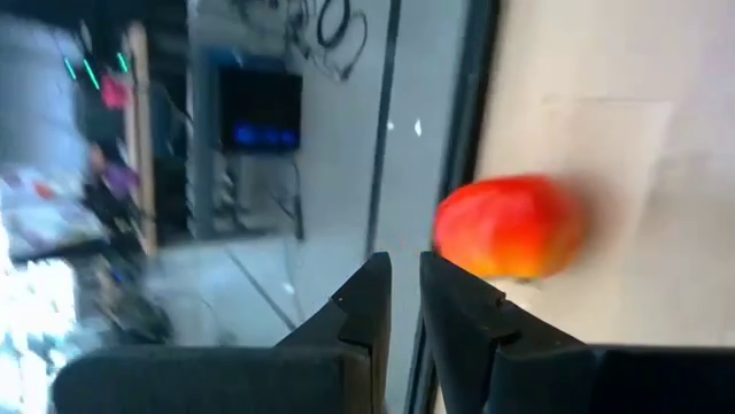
Estimate the distance from the camera to the spot at pixel (286, 124). Measure in m.
Answer:
2.23
Estimate the distance from the camera to the spot at pixel (36, 293). Measure in m.
Answer:
3.70
Estimate the distance from the camera to the red-orange apple located at (512, 225). Measure in m.
Answer:
0.19
